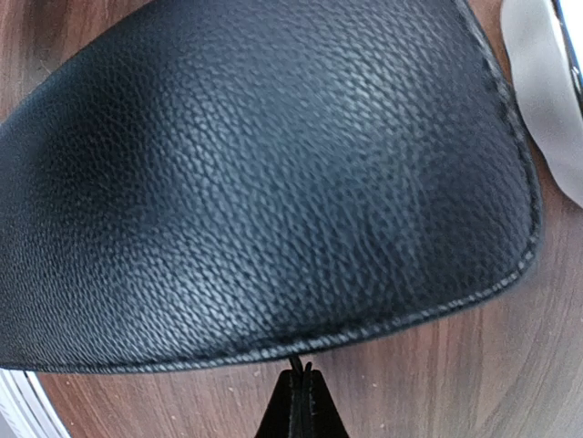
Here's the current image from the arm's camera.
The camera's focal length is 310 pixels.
At what distance from the camera does the spot at (556, 260) appear, in centimetres?
8.9 cm
At what distance from the camera does the spot at (59, 285) appear, in centimetres?
7.7 cm
At what distance from the camera does the spot at (553, 337) appear, in centimetres?
9.5 cm
